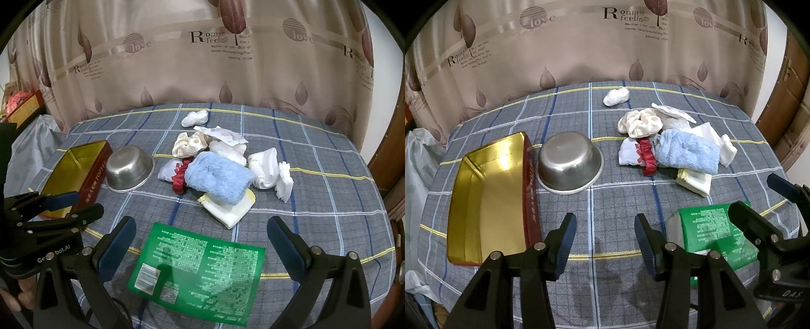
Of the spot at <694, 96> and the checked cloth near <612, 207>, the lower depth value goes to the checked cloth near <612, 207>.
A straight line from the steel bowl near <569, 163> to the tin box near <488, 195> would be 186 millimetres long.
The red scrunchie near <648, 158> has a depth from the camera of 246 millimetres.
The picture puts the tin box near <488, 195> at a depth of 242 millimetres.
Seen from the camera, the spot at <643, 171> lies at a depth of 256 millimetres.
